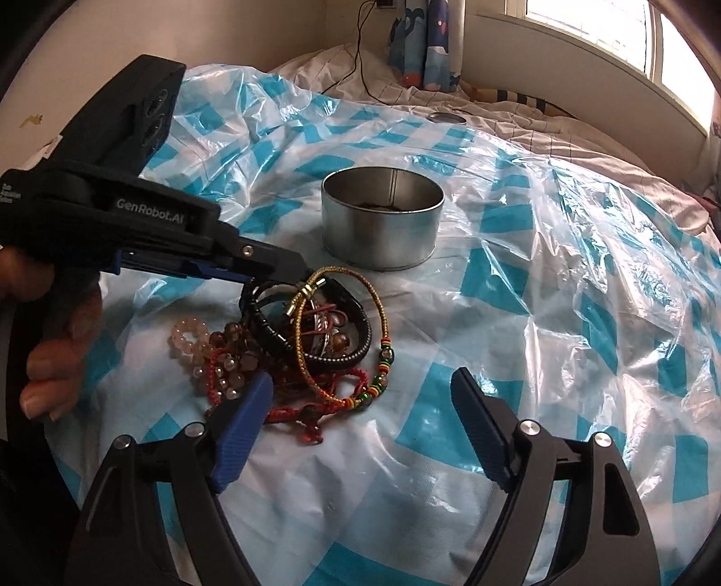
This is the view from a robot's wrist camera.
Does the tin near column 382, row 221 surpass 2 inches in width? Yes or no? Yes
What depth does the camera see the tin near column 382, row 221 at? 0.181 metres
